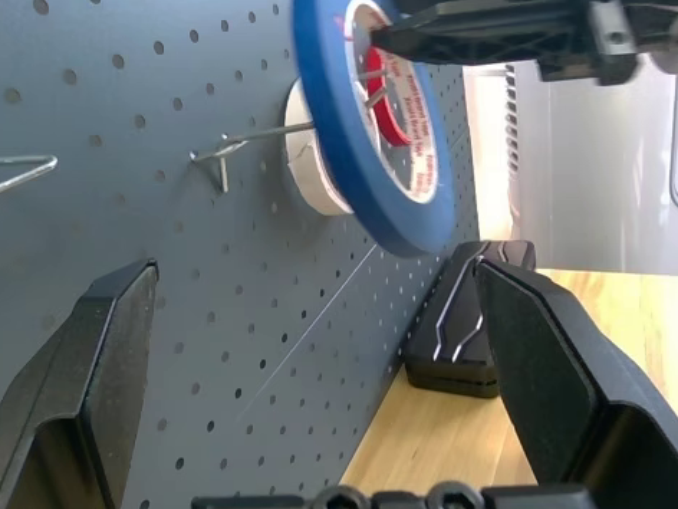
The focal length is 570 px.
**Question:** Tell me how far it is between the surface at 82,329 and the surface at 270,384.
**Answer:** Roughly 235 mm

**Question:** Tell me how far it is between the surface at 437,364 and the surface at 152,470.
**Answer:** Roughly 298 mm

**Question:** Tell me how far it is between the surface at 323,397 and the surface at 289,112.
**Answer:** Roughly 188 mm

